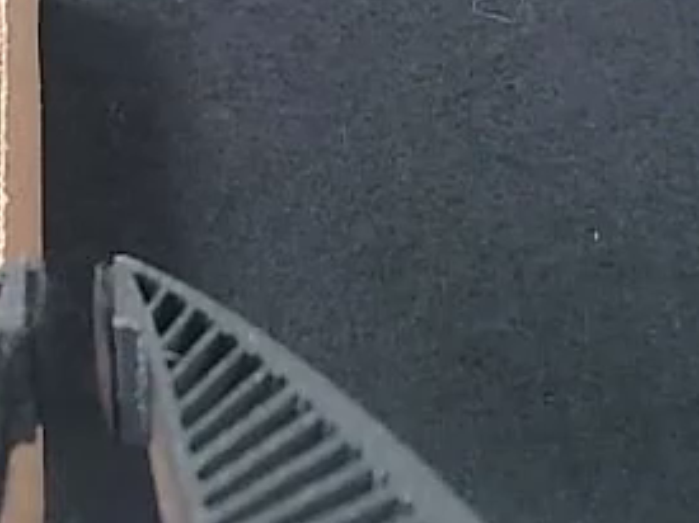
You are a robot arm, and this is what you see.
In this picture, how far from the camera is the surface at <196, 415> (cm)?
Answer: around 11.1 cm
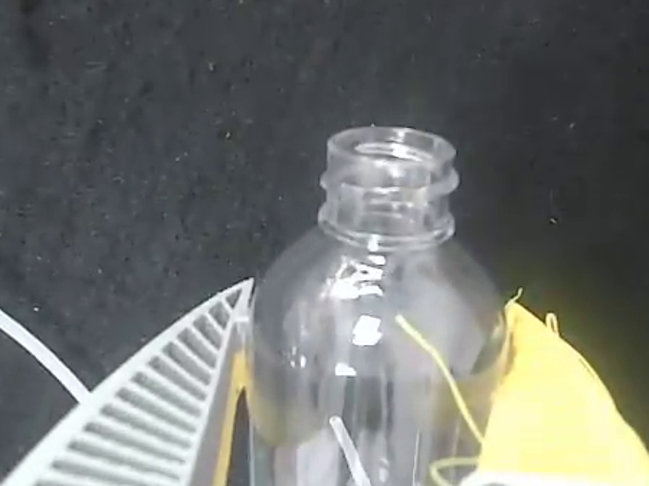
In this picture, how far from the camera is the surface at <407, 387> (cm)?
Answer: around 10.7 cm
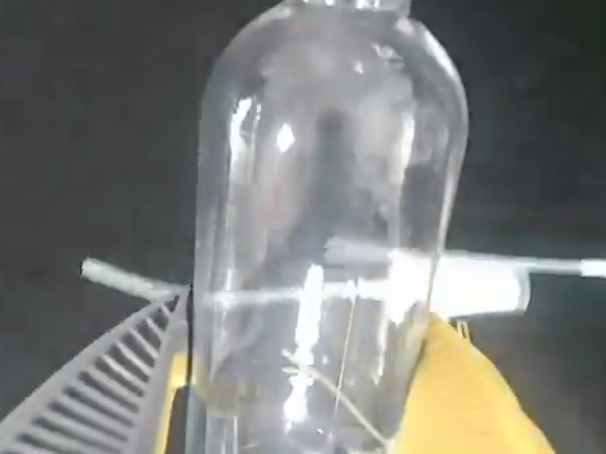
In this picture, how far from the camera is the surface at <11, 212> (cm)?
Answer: around 22.4 cm
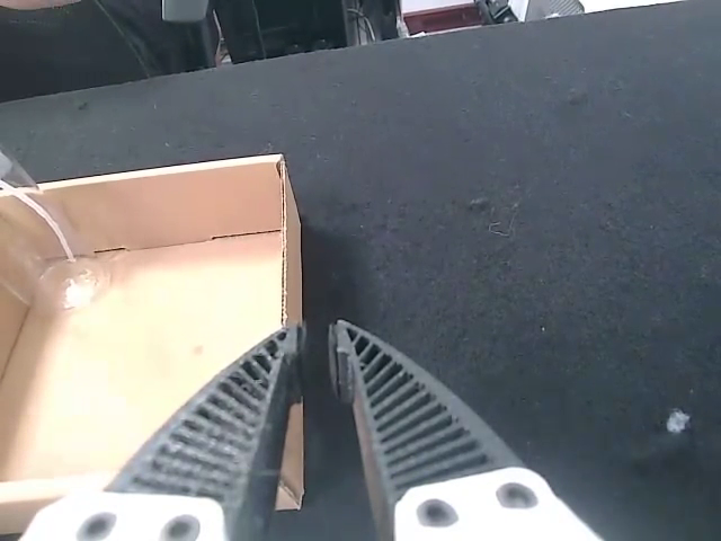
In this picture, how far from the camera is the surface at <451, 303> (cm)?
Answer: around 24.8 cm
